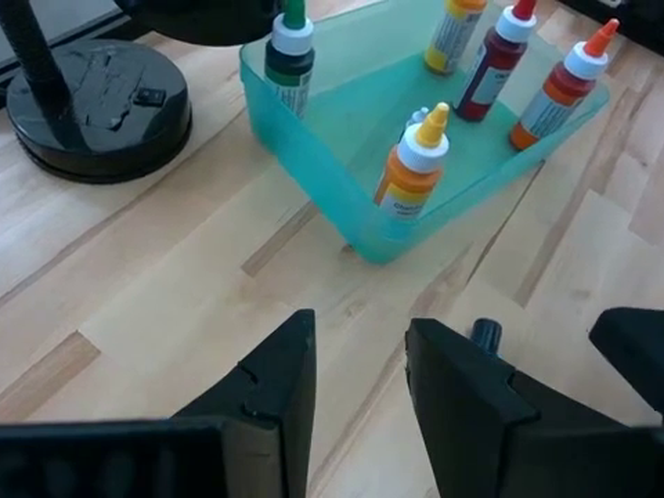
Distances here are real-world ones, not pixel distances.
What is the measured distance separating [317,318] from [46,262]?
17.9 centimetres

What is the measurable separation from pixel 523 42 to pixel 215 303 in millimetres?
307

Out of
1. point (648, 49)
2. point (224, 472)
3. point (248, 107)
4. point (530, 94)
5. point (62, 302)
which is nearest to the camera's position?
point (224, 472)

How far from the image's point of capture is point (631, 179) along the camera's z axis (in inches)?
16.47

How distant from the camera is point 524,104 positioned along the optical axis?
0.424m

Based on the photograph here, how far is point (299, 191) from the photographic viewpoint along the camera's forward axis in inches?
13.63

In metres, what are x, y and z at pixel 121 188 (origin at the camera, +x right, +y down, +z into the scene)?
(-0.153, -0.044, 0.321)

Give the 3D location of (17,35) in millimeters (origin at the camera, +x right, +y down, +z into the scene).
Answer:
(-201, -136, 281)

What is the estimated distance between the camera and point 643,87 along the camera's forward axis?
0.500 m

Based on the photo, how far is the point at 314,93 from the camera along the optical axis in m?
0.401

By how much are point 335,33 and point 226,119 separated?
0.114 meters

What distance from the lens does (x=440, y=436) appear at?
0.082m

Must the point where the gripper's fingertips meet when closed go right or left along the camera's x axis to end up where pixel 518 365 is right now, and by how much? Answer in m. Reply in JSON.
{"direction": "right", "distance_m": 0.117}

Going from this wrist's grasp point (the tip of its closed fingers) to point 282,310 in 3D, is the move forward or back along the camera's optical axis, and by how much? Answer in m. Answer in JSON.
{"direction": "forward", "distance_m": 0.185}

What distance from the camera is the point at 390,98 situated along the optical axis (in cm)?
41.7

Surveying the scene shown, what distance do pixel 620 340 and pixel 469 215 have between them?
0.157m

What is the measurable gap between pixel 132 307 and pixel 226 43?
17.9 cm

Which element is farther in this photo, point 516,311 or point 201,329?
point 516,311

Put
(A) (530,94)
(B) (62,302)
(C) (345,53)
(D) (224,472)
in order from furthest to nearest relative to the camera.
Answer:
(A) (530,94), (C) (345,53), (B) (62,302), (D) (224,472)

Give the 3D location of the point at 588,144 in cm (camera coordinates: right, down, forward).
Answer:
(24.8, -10.1, 43.4)

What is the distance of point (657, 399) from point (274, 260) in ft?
0.747

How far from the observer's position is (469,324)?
1.026 ft

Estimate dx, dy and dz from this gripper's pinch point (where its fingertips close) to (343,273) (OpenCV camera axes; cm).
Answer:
(0.0, -0.3, 20.7)

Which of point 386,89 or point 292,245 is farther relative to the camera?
point 386,89

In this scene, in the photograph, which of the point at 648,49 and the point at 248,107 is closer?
the point at 248,107

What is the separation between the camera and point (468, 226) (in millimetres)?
357

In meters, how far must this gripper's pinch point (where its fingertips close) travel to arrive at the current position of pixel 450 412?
0.035
